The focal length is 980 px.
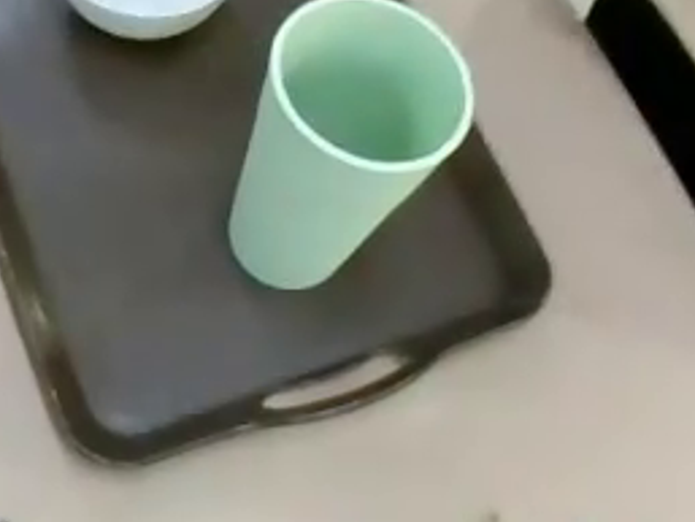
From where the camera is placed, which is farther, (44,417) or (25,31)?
(25,31)

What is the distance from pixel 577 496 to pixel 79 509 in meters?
0.271

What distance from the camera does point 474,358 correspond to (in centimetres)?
54.9

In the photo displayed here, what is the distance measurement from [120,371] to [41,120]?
0.154 m

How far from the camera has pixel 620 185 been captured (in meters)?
0.632

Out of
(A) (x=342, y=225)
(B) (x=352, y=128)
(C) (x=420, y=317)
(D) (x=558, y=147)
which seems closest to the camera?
(A) (x=342, y=225)

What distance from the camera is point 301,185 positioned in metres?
0.411

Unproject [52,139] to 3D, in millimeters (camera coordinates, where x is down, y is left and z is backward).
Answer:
(-68, 163, -526)

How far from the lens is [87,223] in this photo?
1.677 ft

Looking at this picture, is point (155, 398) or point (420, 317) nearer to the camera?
point (155, 398)

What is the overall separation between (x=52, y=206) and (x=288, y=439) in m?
0.177

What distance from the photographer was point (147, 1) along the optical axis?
57.1 cm

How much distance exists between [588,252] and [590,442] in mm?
121

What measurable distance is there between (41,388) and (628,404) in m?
0.335

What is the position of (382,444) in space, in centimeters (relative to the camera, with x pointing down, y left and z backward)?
(9.7, -1.9, -51.2)

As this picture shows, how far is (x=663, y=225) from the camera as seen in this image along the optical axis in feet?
2.064

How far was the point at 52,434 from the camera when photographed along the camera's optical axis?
46.7 centimetres

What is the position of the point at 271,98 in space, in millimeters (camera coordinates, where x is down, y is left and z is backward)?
(-66, 30, -392)

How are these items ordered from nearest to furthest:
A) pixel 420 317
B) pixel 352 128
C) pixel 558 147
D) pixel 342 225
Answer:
pixel 342 225, pixel 352 128, pixel 420 317, pixel 558 147

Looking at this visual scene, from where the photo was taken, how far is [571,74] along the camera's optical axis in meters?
0.661

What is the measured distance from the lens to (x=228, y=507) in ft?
1.565

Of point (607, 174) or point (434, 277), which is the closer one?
point (434, 277)

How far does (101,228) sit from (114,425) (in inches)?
4.26
